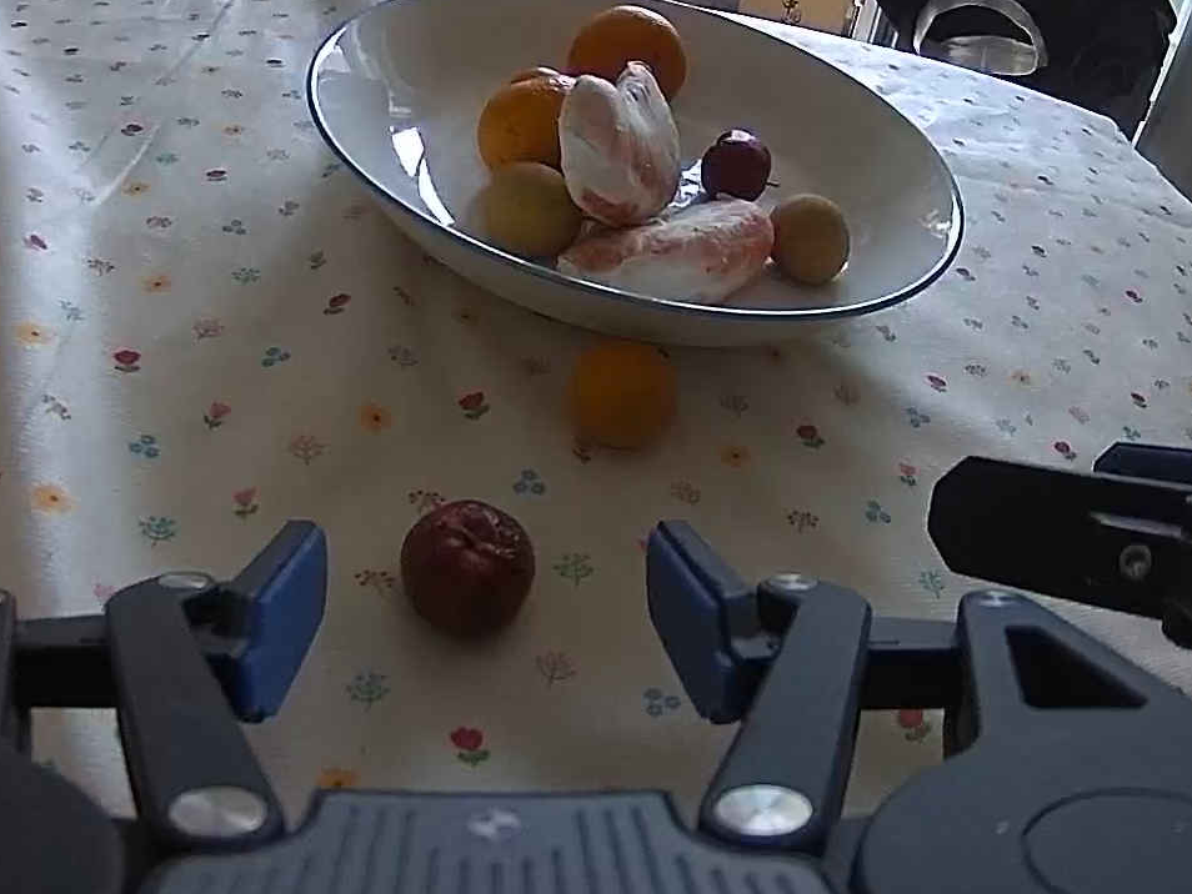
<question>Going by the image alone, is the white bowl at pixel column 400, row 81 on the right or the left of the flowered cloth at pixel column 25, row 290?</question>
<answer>right</answer>
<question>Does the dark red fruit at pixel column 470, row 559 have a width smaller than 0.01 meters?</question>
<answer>no</answer>
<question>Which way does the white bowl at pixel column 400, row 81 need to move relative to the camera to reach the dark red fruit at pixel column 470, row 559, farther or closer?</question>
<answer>closer</answer>
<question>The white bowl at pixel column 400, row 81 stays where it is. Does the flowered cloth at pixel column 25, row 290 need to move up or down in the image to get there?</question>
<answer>up</answer>
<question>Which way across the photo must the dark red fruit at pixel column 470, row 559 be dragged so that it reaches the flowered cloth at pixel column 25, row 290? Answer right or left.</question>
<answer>left</answer>
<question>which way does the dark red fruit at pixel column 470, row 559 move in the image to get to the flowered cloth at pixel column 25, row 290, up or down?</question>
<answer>up</answer>
